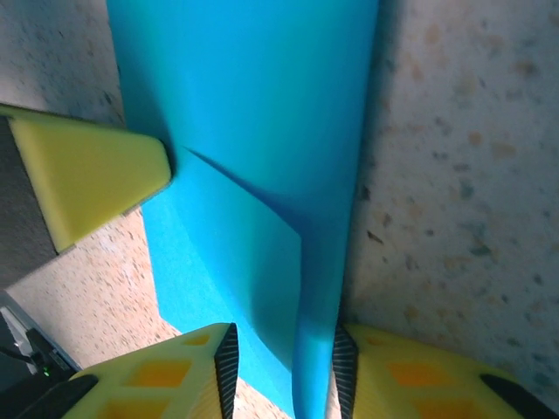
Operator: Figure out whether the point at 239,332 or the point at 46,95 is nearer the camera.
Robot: The point at 239,332 is nearer.
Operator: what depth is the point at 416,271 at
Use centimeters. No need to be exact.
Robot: 7 cm or so.
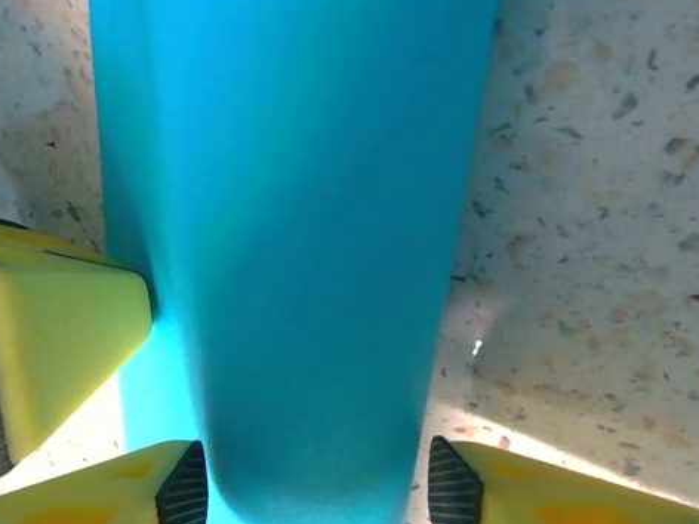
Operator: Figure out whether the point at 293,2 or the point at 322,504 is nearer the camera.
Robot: The point at 293,2 is nearer.
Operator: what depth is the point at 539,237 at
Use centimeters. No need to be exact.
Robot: 9 cm or so.
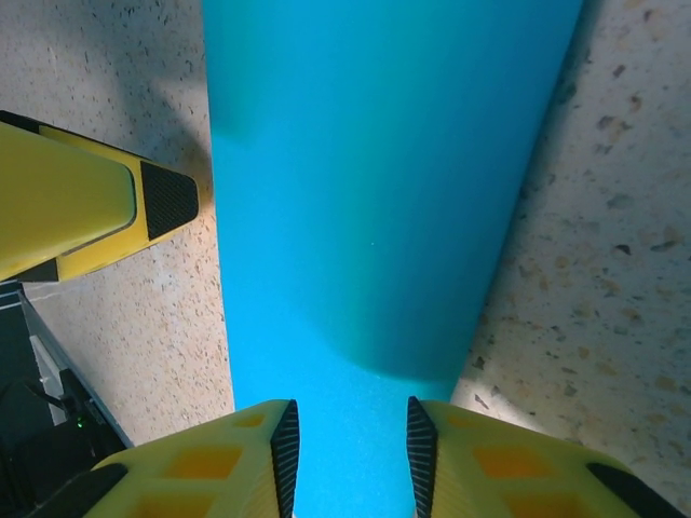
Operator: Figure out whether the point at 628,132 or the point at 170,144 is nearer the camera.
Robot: The point at 628,132 is nearer.
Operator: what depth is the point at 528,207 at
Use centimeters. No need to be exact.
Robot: 8 cm or so.
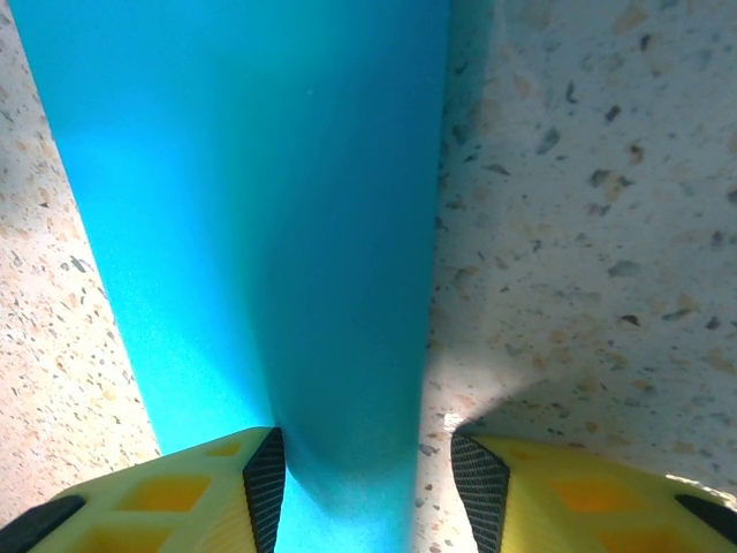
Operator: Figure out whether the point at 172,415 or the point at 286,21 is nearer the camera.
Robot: The point at 286,21 is nearer.
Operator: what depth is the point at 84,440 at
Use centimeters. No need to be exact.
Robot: 17 cm or so.
